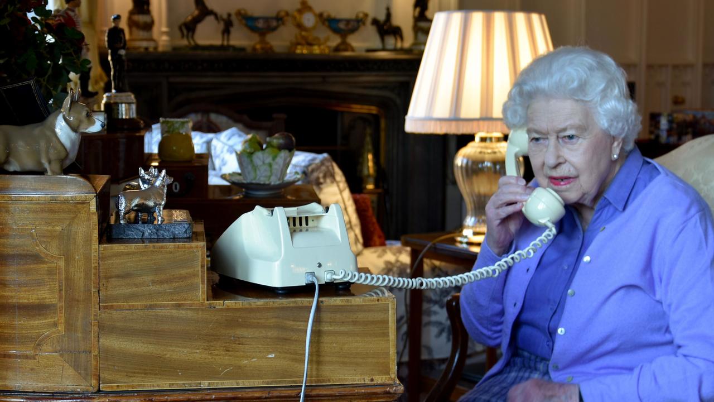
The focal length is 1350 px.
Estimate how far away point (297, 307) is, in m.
2.259
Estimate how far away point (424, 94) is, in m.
3.660
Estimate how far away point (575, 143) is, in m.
2.673
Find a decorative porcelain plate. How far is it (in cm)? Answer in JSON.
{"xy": [261, 186], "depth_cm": 337.7}
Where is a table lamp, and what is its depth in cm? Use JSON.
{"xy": [474, 94], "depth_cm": 359.4}
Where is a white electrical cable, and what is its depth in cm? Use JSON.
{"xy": [449, 280], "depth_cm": 253.8}
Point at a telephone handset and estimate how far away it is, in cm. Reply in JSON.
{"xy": [540, 196], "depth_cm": 268.0}
